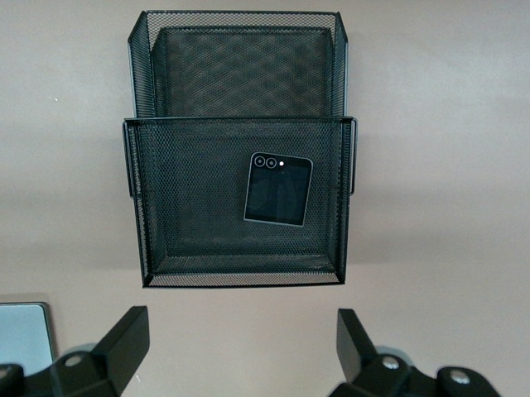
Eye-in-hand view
How much do the fingers need to go left or right to get in line with the basket located at [186, 161]?
A: 11 centimeters right B: 11 centimeters left
B: 11 centimeters left
How far does the arm still need to advance before the fingertips are even with the small squarish black phone located at [278, 177]?
A: 44 centimeters B: 21 centimeters
B: 21 centimeters
How much should the hand move up or down, in its own frame, to line up with the basket located at [186, 161]?
A: 8 centimeters down B: 8 centimeters up
B: 8 centimeters up
how far do I still have to push forward to be even with the basket located at [186, 161]
A: 49 centimeters B: 70 centimeters C: 99 centimeters D: 35 centimeters
D: 35 centimeters
How far above or below the gripper's pointing line does the small squarish black phone located at [278, 177] sit in the in-hand camera?
A: 6 centimeters up B: 6 centimeters down
A: 6 centimeters up
